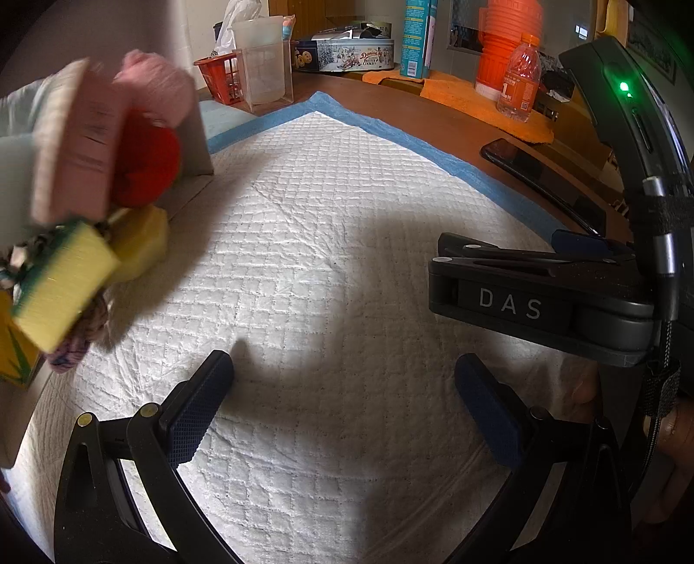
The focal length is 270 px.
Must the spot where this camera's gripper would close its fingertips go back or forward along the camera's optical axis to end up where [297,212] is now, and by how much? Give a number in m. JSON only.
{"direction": "forward", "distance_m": 0.043}

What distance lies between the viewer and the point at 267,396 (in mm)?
106

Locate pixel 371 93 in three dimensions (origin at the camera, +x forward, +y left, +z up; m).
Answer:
(0.352, -0.045, 0.308)

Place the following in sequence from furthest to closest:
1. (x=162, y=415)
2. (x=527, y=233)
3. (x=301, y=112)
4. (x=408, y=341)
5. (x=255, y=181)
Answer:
(x=301, y=112)
(x=255, y=181)
(x=527, y=233)
(x=408, y=341)
(x=162, y=415)

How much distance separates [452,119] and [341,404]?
36.7 cm

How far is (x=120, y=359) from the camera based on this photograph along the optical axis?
10.9 centimetres

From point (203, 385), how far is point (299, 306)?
63 millimetres

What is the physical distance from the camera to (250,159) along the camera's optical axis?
22.1cm

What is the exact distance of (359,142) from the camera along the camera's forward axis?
0.236 m

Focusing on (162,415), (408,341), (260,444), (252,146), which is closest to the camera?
(162,415)

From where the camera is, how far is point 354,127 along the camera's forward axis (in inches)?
9.95

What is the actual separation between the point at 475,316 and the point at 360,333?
5.8 centimetres

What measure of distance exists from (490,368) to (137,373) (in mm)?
183

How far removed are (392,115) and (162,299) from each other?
32.2 cm

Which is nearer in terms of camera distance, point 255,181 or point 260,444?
point 260,444

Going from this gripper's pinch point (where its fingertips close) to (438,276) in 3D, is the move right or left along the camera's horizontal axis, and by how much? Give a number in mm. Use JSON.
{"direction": "right", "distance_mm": 33}

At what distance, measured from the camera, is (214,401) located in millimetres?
89

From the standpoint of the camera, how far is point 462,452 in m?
0.090

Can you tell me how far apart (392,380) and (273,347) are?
5.6cm

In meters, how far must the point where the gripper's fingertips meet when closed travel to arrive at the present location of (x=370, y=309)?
0.025

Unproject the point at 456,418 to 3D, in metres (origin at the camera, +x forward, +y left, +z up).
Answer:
(0.099, -0.050, -0.059)

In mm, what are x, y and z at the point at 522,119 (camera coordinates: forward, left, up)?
(314, -305, 278)

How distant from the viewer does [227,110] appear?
0.334 m

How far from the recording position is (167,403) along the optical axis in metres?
0.068

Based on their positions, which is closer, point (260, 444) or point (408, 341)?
point (260, 444)

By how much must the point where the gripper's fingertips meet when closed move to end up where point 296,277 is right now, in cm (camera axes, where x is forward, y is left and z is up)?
(1.2, 2.5, 3.8)

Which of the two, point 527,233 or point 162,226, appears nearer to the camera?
point 162,226
